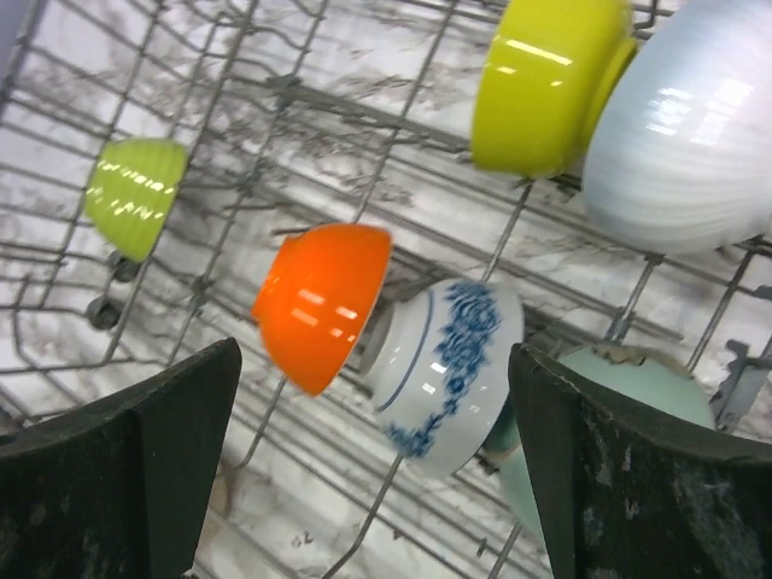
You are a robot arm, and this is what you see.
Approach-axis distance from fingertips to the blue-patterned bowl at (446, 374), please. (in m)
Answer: The blue-patterned bowl at (446, 374): 0.035 metres.
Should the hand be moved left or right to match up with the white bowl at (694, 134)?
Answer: Confirmed: right.
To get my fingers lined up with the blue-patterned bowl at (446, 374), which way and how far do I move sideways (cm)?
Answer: From here, 3.3 centimetres right.
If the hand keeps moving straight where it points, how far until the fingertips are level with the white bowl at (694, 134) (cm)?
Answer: 7.9 centimetres ahead.
